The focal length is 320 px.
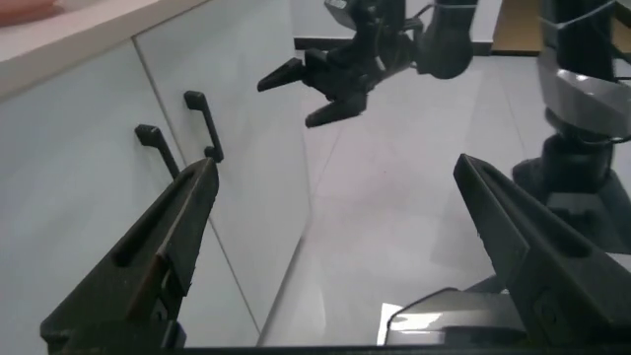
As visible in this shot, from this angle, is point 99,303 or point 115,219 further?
point 115,219

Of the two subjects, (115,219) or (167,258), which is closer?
(167,258)

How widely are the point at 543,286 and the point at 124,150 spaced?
0.34 meters

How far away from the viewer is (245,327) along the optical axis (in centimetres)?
68.6

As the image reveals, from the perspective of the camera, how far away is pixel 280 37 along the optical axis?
63.2 cm

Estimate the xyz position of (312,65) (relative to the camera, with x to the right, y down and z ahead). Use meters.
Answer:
(0.000, -0.150, 0.414)

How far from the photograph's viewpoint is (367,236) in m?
1.03

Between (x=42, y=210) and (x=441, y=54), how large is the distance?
0.45 meters

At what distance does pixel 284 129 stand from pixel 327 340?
525mm

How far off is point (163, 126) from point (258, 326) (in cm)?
56.9

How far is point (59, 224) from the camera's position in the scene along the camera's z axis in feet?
0.85

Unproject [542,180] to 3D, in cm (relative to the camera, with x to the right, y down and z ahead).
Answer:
(38.6, -0.2, 53.2)

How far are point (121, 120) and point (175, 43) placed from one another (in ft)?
0.36

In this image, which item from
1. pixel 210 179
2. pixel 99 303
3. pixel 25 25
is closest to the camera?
pixel 99 303

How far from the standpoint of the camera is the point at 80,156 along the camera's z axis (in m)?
0.27

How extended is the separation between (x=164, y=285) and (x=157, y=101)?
12.29 inches

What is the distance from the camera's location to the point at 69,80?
24.5 centimetres

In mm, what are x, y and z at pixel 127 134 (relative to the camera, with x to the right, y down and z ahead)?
(-178, -46, 311)

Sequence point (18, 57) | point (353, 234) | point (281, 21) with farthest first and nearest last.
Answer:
point (353, 234) → point (281, 21) → point (18, 57)

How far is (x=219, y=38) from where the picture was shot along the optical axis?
1.422 ft

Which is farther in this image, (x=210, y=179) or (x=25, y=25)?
(x=25, y=25)

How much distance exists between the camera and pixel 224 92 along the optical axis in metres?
0.47

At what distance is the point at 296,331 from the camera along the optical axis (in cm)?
81.3
